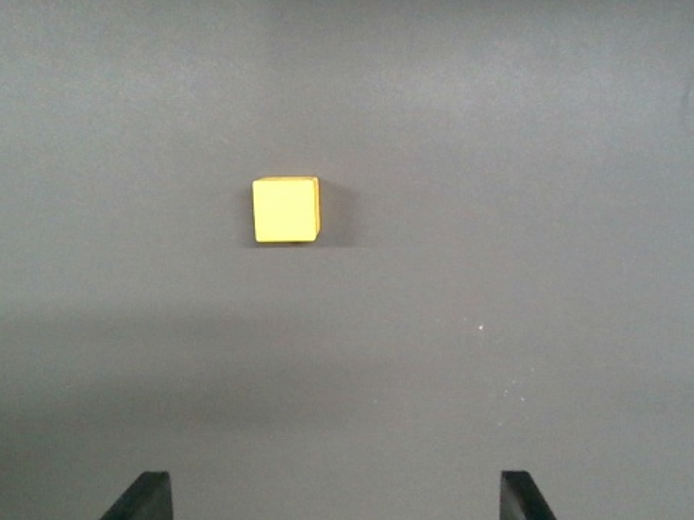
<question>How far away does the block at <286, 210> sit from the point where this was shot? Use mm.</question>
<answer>462mm.</answer>
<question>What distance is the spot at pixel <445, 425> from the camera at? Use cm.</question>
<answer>55.1cm from the camera.</answer>
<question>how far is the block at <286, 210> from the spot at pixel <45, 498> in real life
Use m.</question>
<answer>Roughly 0.408m.</answer>
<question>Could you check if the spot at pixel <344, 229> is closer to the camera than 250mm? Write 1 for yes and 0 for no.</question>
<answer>0</answer>
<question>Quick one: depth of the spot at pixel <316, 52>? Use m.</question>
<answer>The camera is 0.492m from the spot at pixel <316, 52>.</answer>
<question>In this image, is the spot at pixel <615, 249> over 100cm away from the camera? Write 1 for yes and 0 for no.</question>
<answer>0</answer>
